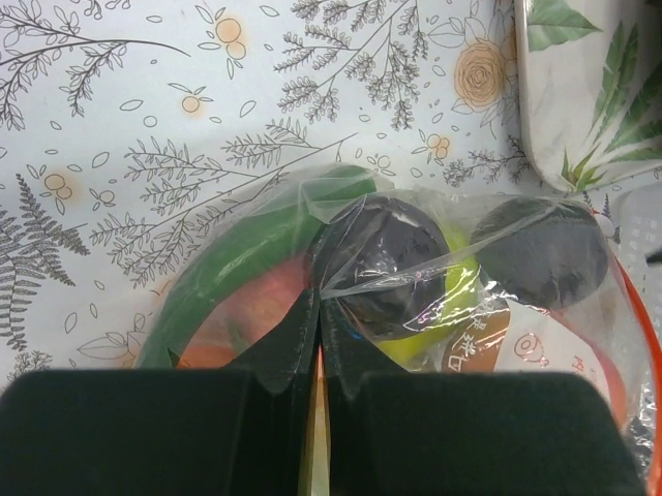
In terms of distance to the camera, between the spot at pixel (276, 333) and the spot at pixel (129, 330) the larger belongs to the spot at pixel (129, 330).
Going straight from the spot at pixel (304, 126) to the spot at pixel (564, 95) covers 184 mm.
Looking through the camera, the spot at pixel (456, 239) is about 170 mm away.
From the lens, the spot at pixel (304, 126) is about 232 mm away.
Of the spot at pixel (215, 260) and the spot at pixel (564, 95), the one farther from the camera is the spot at pixel (564, 95).
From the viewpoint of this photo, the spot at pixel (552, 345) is 150 mm away.
